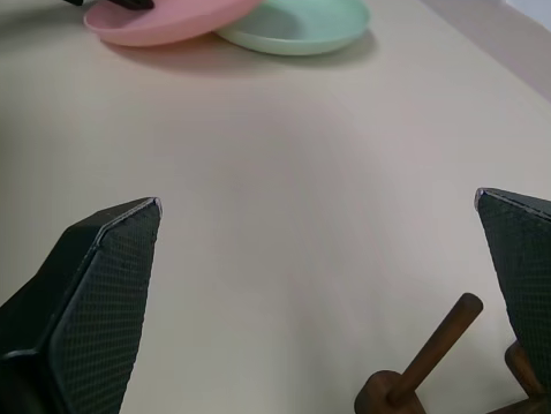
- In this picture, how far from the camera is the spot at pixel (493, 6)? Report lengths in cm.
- approx. 71.7 cm
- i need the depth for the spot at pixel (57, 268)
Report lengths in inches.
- approx. 2.6 in
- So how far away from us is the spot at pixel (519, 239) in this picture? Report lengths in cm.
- approx. 8.4 cm
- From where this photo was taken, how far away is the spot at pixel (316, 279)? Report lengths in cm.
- approx. 26.9 cm
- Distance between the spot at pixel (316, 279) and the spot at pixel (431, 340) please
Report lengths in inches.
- approx. 4.0 in
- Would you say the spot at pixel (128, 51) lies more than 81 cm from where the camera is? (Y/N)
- N
